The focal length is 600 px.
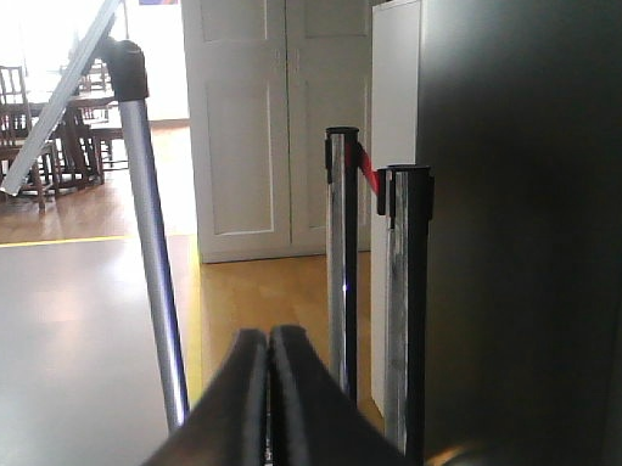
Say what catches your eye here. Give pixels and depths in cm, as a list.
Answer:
- dark panel [524, 194]: 81.3 cm

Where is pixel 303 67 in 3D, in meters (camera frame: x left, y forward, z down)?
(0.032, 2.595, -0.717)

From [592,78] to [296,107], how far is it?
2036mm

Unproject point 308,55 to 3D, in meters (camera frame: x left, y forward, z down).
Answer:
(0.011, 2.586, -0.767)

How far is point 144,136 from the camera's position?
0.54m

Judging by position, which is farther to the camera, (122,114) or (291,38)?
(291,38)

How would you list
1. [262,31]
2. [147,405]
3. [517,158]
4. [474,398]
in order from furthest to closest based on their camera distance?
1. [262,31]
2. [147,405]
3. [474,398]
4. [517,158]

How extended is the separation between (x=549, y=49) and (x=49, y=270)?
2.67 meters

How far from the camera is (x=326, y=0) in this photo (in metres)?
2.54

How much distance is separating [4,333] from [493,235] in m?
2.04

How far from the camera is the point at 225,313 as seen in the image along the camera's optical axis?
222.9 centimetres

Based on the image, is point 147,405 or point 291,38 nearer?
point 147,405

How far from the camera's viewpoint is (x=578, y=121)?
2.281 feet

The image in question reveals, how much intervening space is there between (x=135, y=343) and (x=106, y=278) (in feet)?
2.19

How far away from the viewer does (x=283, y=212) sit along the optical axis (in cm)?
273.0

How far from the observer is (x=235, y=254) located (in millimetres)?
2751

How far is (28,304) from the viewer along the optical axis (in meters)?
2.51

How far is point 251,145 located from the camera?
264.0 centimetres
